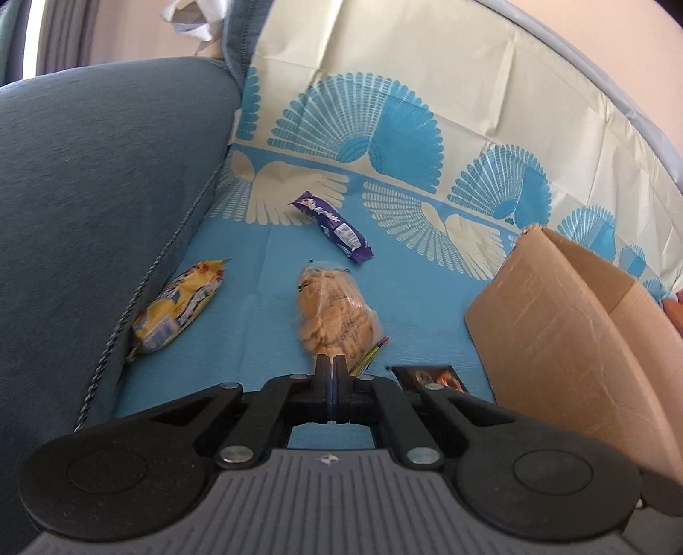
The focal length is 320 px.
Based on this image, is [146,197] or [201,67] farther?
[201,67]

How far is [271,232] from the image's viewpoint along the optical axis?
0.34 m

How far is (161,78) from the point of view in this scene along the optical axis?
0.20m

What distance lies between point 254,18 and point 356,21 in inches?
6.01

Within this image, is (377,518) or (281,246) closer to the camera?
(377,518)

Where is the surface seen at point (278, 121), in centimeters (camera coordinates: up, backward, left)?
(23.1, -40.4, 7.5)

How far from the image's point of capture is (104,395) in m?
0.14

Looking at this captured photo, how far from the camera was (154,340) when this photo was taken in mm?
189

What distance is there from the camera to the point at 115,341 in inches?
6.14

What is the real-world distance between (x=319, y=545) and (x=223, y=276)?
0.847 feet

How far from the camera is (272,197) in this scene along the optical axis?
398mm

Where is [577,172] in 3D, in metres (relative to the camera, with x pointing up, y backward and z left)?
(0.245, -0.504, -0.532)

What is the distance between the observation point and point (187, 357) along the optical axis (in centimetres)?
20.3

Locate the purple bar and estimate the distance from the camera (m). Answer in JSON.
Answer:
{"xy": [333, 226], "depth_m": 0.346}

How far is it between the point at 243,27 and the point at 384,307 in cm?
43.8

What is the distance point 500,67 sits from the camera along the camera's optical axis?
0.40 metres

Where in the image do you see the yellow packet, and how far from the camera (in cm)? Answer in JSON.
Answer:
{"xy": [179, 312], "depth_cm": 21.2}

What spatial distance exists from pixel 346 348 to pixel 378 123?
36.4 cm

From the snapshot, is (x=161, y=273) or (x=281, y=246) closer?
(x=161, y=273)
